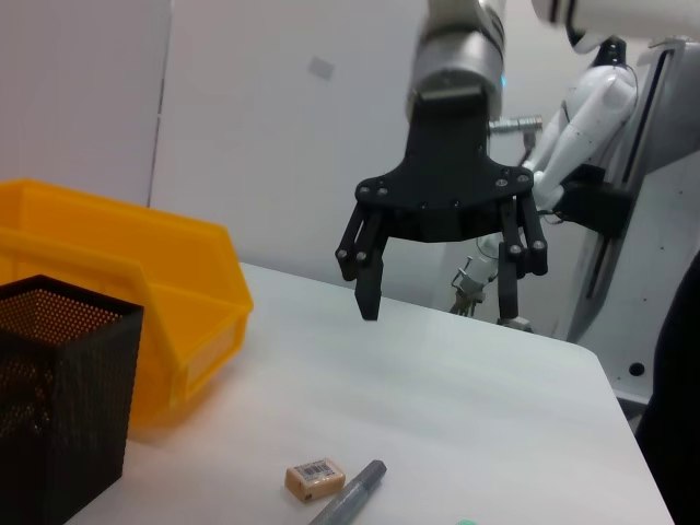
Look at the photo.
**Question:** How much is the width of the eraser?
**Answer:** 2.1 cm

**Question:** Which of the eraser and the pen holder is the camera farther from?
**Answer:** The eraser

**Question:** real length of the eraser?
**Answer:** 3.6 cm

